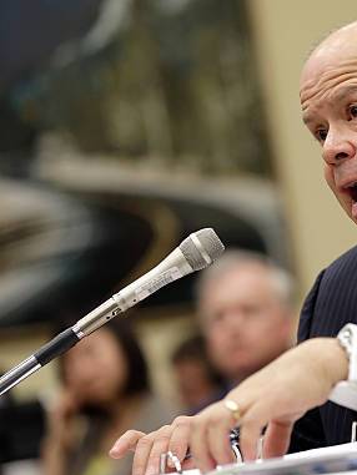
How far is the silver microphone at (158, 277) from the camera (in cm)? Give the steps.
Edges: (79, 337), (215, 232)
True span parallel to the image plane ≈ 15.8 cm
Apparent span = √((215 - 79)² + (337 - 232)²) = 172 px
Focal length ≈ 3130 px
Distance from the camera = focal length · true span / apparent span = 3130 · 15.8 / 172 = 287.5 cm
